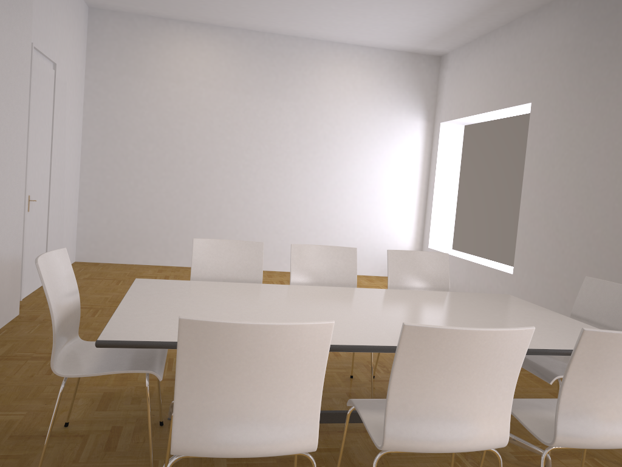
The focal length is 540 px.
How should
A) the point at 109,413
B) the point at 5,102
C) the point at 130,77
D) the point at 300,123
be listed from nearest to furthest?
the point at 109,413 → the point at 5,102 → the point at 130,77 → the point at 300,123

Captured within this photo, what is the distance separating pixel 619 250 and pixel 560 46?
7.43 ft

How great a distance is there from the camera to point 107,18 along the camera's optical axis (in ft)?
24.3

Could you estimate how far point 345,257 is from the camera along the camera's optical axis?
3.79 m

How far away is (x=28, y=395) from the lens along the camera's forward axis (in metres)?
3.11

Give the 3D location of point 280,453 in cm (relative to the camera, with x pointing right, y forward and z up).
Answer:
(-10, 174, -75)

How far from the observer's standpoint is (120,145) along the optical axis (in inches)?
298

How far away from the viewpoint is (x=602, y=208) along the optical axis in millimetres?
4837

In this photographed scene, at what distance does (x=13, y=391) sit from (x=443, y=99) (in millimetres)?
6930

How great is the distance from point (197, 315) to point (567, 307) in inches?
162

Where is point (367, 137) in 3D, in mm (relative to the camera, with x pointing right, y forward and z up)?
(864, 8283, 1307)

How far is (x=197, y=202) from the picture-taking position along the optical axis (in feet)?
25.8

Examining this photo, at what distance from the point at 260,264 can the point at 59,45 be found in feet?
13.6

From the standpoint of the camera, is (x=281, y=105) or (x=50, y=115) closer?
(x=50, y=115)

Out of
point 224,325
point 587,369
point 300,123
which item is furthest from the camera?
point 300,123

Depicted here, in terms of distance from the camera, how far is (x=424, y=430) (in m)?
1.83

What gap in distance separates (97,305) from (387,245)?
15.2 ft

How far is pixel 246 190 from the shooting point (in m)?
7.98

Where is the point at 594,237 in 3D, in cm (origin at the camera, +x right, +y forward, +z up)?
(258, 491, -14)

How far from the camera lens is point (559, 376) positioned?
2752 mm

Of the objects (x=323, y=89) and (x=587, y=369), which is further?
(x=323, y=89)

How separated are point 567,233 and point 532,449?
3.08 meters

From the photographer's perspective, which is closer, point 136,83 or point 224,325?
point 224,325
